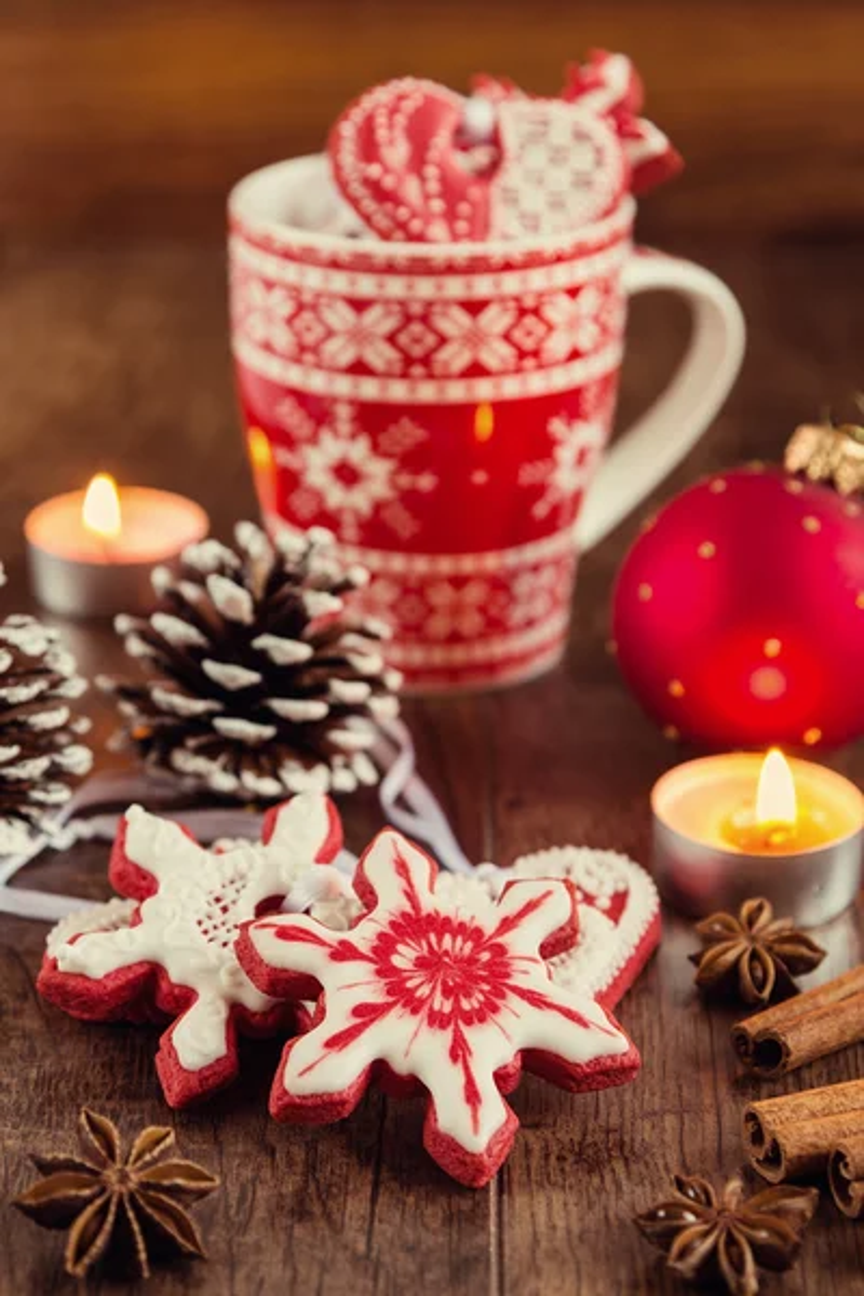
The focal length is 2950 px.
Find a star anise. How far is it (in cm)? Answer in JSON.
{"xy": [117, 1195], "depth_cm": 49.2}
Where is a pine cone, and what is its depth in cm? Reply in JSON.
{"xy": [258, 670], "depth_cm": 61.0}
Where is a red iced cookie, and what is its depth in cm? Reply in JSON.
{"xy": [433, 1005], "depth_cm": 51.5}
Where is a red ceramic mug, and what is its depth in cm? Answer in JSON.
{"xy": [454, 413], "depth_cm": 63.6}
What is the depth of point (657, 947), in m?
0.57
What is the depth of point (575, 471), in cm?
66.0
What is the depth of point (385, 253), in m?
0.62
